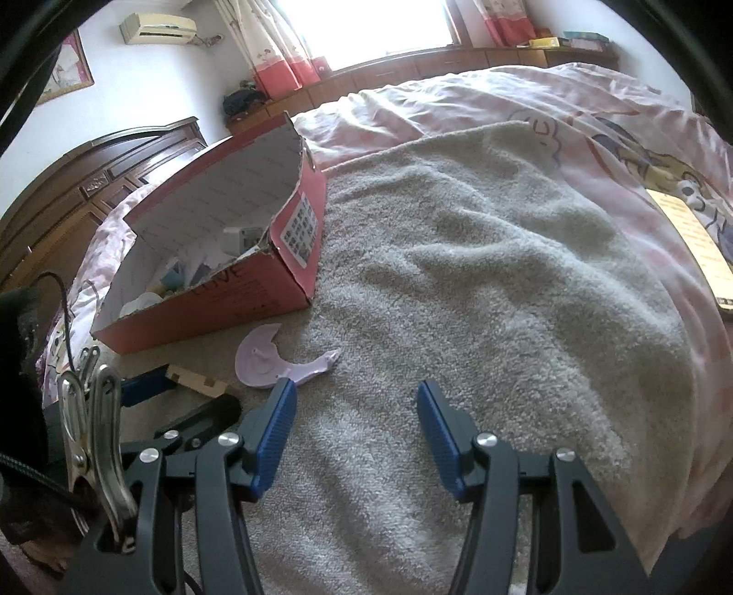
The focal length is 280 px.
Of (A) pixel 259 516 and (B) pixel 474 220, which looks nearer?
(A) pixel 259 516

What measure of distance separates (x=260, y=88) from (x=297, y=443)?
2747 millimetres

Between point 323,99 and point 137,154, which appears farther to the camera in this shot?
point 323,99

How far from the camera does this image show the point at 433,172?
21.0cm

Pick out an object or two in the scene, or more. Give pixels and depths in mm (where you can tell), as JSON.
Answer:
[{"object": "dark wooden headboard", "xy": [91, 192]}, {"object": "long pale strip", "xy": [691, 239]}, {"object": "red cardboard box", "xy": [229, 297], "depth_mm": 164}, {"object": "towel", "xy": [480, 275], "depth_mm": 136}, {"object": "broken pale lilac disc", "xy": [262, 365], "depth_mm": 159}, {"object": "pink bedspread", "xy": [458, 100], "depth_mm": 280}]

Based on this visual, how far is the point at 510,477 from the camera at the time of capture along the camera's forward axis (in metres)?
0.056

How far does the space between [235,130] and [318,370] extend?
2639 mm

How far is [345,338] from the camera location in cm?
15.5

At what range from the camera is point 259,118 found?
1.883 meters

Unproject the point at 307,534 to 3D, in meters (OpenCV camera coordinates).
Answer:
(-0.022, 0.103, 0.100)

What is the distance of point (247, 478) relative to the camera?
0.210 feet

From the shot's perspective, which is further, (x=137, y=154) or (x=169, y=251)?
(x=137, y=154)

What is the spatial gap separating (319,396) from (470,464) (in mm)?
89

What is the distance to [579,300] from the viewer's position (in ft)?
0.323

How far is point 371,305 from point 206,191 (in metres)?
0.246

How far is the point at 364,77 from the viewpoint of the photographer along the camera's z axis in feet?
5.356

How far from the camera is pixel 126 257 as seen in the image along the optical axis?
0.279 metres

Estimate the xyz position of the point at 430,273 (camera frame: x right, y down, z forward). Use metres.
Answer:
(0.044, -0.023, 0.157)
